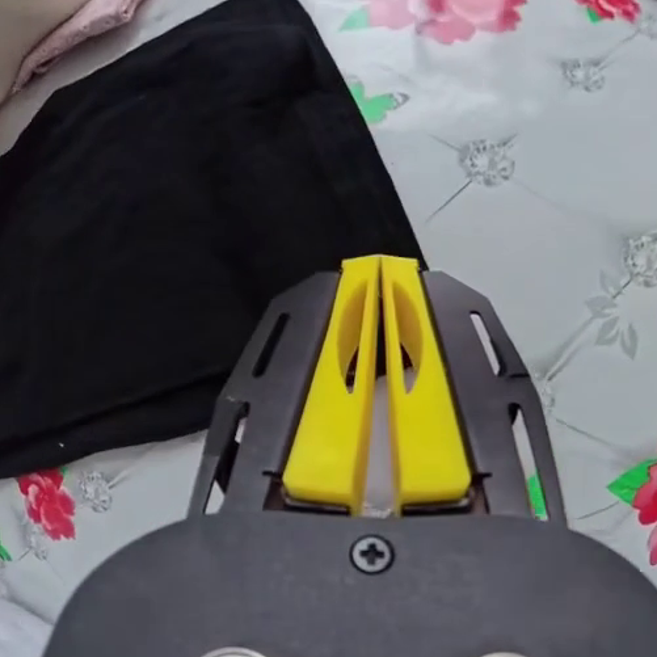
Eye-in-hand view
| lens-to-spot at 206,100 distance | 0.246 m |
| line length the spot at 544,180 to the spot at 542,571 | 0.232 m |
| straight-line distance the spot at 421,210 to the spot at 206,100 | 0.192 m |
